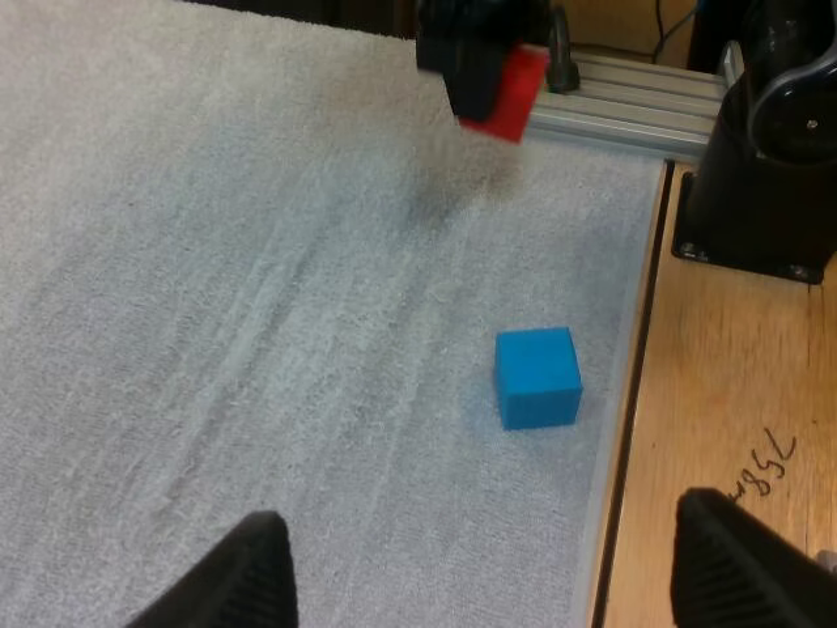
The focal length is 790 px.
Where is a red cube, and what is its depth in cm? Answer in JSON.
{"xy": [504, 92], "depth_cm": 42.9}
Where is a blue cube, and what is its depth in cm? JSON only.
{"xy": [536, 377], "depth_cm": 42.2}
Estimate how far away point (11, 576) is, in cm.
41.3
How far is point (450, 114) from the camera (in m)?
0.599
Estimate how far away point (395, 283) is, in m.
0.514
